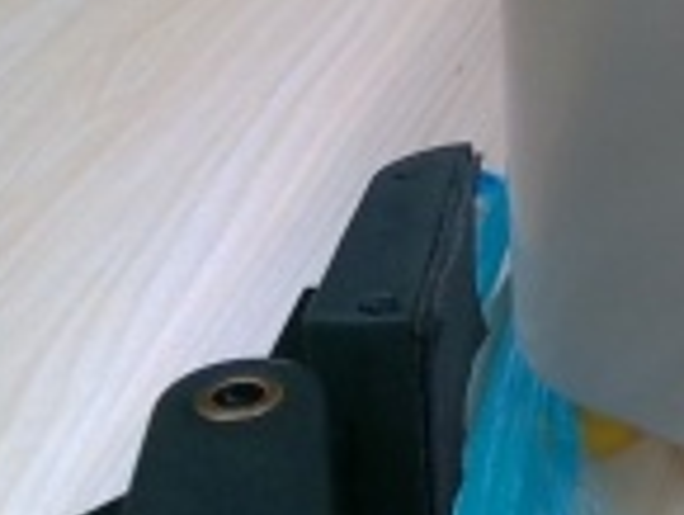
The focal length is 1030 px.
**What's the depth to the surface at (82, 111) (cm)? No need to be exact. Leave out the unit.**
47

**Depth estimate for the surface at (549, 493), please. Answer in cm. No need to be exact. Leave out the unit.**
32

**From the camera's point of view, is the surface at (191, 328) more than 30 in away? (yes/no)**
No.

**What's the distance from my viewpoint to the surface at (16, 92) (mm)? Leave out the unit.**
484

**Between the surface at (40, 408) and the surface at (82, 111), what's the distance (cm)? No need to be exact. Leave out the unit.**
14

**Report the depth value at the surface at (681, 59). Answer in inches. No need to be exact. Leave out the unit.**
6

